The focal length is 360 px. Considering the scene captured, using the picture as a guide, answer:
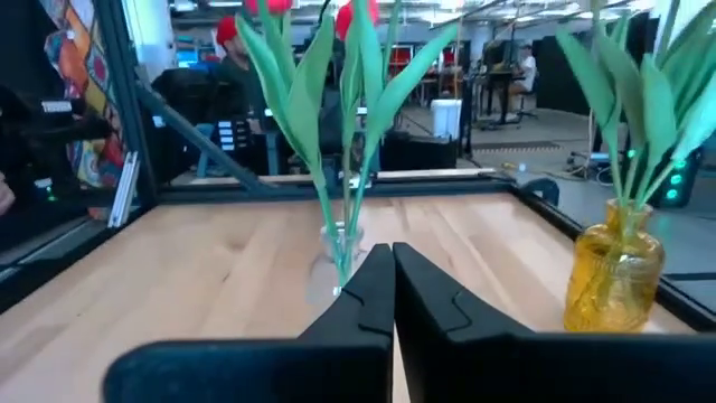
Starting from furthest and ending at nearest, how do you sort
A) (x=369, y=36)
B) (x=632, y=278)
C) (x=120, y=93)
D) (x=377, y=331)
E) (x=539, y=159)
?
(x=539, y=159) > (x=120, y=93) > (x=632, y=278) > (x=369, y=36) > (x=377, y=331)

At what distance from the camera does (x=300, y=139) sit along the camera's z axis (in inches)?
8.14

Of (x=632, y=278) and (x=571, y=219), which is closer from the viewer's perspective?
(x=632, y=278)

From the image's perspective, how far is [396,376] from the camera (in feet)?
0.97

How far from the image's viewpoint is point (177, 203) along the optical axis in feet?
2.42

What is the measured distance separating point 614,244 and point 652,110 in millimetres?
117

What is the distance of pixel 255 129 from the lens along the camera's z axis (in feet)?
6.88

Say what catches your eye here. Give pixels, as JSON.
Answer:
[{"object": "yellow glass vase", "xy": [612, 279]}]

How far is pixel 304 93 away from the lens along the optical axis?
0.20 metres

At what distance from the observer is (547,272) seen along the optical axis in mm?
440

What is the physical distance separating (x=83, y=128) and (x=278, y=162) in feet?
4.04

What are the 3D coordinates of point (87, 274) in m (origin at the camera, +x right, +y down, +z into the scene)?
(-0.351, 0.100, 0.469)

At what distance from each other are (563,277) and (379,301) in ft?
1.44

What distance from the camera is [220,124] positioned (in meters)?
2.06

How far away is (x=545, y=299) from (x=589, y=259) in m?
0.08

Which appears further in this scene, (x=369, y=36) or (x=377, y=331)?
(x=369, y=36)

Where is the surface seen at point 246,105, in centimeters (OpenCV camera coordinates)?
(-66.7, -56.7, 220.2)

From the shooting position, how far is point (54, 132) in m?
0.75
